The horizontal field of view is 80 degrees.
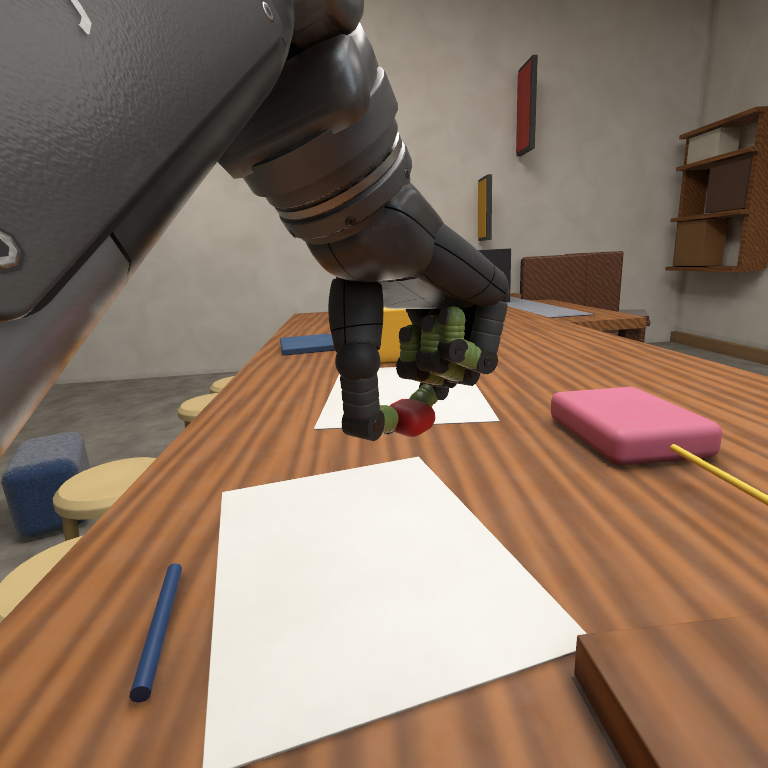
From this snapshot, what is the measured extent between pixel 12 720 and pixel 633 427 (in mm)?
785

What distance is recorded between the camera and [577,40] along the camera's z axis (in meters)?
4.492

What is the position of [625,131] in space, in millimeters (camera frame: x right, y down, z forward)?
(2508, -2622, 4747)

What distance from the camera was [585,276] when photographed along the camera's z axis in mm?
3603

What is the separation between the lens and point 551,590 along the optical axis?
0.461 m

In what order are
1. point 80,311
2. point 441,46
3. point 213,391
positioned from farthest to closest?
point 441,46 > point 213,391 > point 80,311

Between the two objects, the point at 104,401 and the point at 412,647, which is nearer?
the point at 412,647

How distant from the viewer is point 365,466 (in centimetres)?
75.4

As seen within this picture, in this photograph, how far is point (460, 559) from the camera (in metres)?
0.511

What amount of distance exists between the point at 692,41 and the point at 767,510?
597.9 cm

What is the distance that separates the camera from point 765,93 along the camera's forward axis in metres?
4.051

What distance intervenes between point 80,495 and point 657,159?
5.826 m

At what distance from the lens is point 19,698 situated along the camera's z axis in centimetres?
37.4

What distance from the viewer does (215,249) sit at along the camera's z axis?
15.432 feet

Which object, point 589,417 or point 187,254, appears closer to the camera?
point 589,417

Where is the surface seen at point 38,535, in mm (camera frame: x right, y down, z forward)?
(-1525, 669, 2017)

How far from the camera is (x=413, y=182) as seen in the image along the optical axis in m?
4.700

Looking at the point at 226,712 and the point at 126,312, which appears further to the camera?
the point at 126,312

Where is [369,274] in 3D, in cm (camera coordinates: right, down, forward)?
(-0.6, -4.8, 19.9)

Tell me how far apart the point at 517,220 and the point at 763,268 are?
7.465 feet

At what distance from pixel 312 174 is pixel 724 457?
0.822 m

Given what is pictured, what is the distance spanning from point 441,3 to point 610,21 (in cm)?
168.2

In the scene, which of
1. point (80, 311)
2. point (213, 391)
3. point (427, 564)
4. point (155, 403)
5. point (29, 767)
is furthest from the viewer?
point (155, 403)
